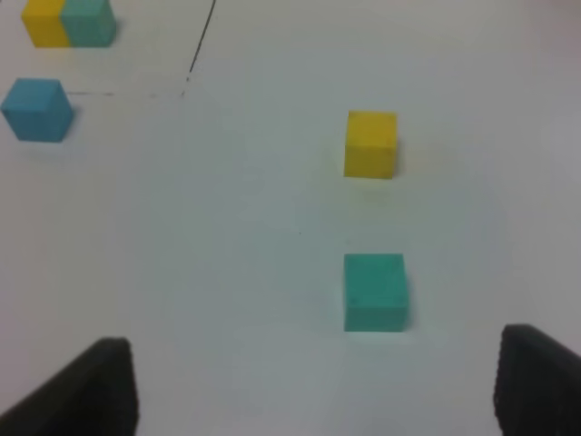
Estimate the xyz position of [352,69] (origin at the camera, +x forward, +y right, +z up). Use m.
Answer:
(0.558, 0.065, 0.155)

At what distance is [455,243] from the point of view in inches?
16.55

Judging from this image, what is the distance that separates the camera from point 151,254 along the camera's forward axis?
1.401ft

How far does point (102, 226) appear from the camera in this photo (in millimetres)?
447

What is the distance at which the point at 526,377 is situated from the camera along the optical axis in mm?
105

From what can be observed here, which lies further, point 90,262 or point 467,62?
point 467,62

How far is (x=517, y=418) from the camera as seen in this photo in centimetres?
10.9

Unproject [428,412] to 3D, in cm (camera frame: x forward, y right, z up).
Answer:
(34.3, 8.7, -11.9)

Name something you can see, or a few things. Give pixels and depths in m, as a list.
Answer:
- teal cube [374,292]: 0.360 m
- yellow cube [369,143]: 0.439 m

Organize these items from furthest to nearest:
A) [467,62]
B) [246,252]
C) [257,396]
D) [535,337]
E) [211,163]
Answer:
[467,62] → [211,163] → [246,252] → [257,396] → [535,337]

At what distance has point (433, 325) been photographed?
379 millimetres

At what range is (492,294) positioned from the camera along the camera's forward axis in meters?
0.392

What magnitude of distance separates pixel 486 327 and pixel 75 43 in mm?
500

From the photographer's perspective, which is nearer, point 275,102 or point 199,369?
point 199,369

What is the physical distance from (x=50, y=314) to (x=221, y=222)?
0.468 ft

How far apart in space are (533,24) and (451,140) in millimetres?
206

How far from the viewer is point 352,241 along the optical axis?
42.6 centimetres

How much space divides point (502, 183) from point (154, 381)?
0.312 m
